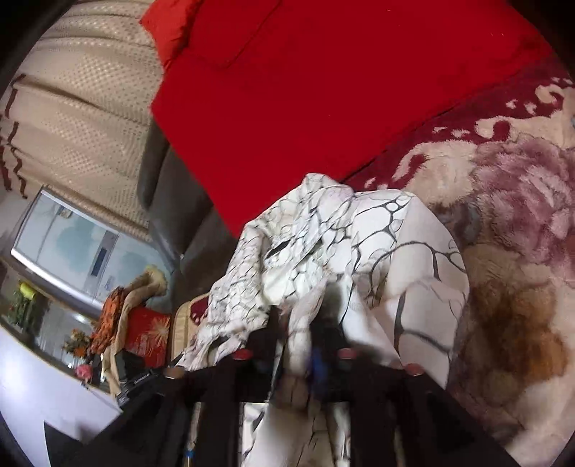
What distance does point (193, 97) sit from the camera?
0.386 m

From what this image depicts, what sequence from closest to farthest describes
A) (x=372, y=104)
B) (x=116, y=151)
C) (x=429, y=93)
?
(x=429, y=93), (x=372, y=104), (x=116, y=151)

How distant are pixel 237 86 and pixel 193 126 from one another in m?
0.153

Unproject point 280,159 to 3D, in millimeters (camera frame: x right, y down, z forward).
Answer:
(-19, -169, 375)

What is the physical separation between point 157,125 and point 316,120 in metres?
0.517

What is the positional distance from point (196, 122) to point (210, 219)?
0.261 m

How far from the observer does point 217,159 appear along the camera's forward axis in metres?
0.433

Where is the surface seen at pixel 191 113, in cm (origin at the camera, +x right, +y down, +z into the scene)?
(-23.6, -32.9, 40.8)

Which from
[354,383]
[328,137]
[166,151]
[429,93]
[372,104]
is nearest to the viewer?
[354,383]

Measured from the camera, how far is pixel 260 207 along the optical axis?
0.438m

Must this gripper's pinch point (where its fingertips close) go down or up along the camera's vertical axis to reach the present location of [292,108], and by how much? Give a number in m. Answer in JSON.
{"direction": "up", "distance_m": 0.281}

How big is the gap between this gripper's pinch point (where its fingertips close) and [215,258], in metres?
0.532

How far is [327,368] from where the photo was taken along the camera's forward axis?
0.243 feet

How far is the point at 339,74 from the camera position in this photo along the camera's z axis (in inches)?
9.75

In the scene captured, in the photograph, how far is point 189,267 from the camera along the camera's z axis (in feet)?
2.460

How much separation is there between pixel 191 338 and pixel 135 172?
80.7 centimetres

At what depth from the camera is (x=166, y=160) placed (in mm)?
558

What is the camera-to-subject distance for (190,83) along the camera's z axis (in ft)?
1.214

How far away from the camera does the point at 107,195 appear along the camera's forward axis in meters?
0.896

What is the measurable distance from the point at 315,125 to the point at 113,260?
4.228ft

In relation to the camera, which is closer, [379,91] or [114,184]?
[379,91]

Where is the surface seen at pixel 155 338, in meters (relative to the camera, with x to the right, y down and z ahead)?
(-0.541, 0.341, 0.717)

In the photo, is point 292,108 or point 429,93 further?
point 292,108

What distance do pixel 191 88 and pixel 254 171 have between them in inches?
11.18

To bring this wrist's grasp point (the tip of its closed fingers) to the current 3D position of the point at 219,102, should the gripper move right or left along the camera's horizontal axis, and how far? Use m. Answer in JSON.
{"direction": "left", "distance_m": 0.154}

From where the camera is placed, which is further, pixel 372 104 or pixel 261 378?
pixel 372 104

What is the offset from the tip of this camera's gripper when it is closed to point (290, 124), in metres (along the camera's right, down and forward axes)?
(-0.002, -0.258, 0.205)
